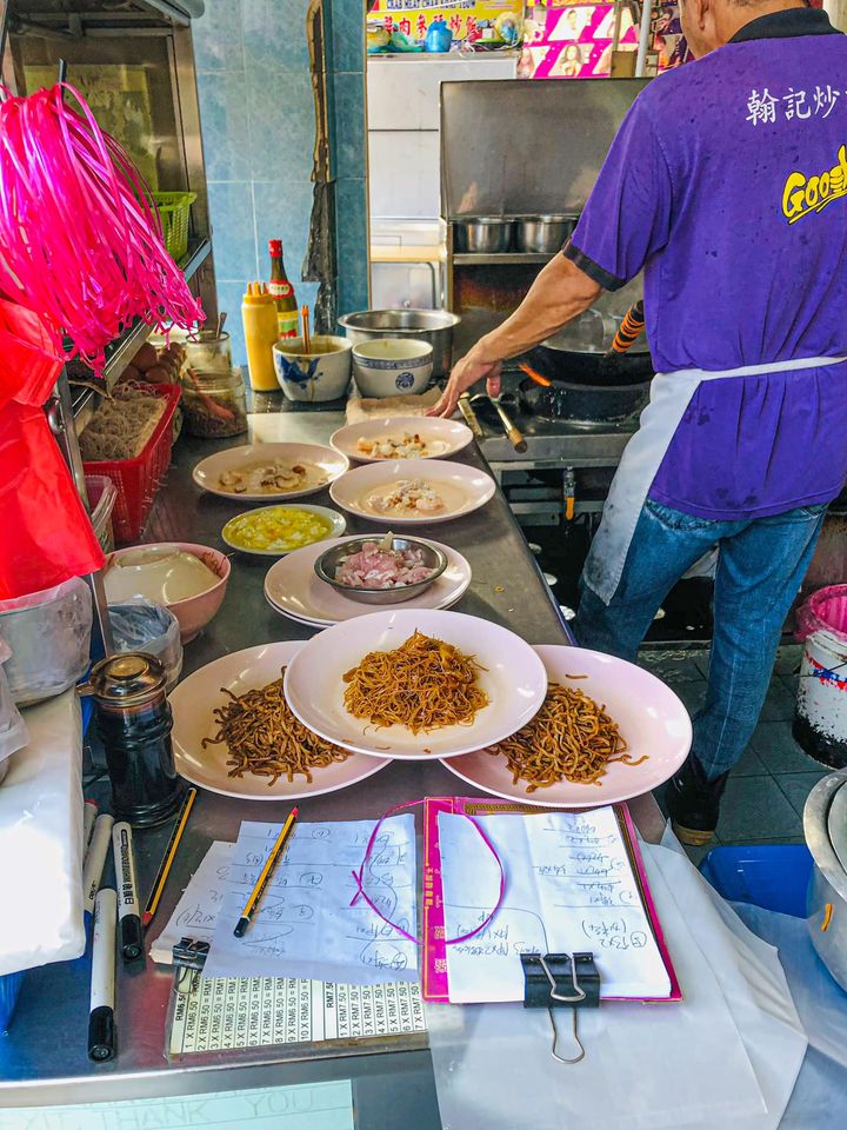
The estimated depth of the red plastic basket at x=140, y=471 from the camera is 140.1 centimetres.
As the crow flies, the pink notebook cover at x=435, y=891 to the red plastic basket at x=140, y=471 is 72.8 centimetres.
Between the white round plate at x=391, y=632 and the black pen at x=102, y=978, the one more in the foreground is the black pen.
In camera coordinates, the surface at x=58, y=926 has a depth of 74.1 centimetres.
The range from the camera to the seasoning container at x=135, y=736 is 88.2 centimetres.
The image puts the handwritten note at x=545, y=903 at a depth of 84.6 centimetres.
From the lens, the pink notebook cover at x=435, y=891 is about 86.4 centimetres away.
Weighing the surface at x=448, y=696 against the surface at x=327, y=914 for camera distance, the nearer is the surface at x=327, y=914.
